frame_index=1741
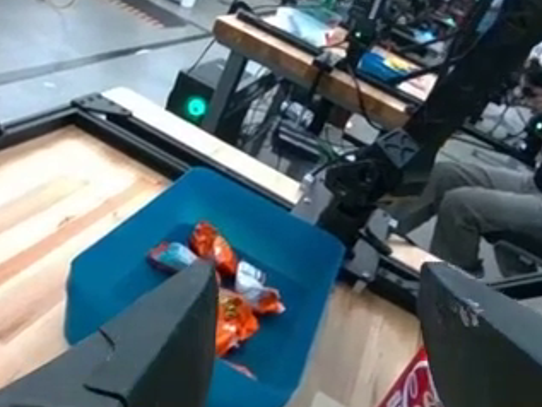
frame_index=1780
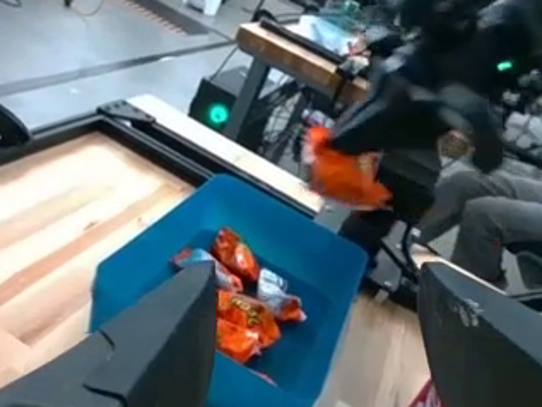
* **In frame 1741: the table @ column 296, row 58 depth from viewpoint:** 167 centimetres
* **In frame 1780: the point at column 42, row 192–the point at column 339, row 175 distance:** 33 centimetres
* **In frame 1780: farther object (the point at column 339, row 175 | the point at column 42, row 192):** The point at column 42, row 192
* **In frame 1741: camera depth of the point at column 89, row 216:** 57 centimetres
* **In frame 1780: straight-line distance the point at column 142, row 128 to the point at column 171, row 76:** 306 centimetres
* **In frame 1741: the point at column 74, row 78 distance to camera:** 303 centimetres
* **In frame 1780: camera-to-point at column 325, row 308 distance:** 59 centimetres
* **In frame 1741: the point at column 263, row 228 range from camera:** 61 centimetres
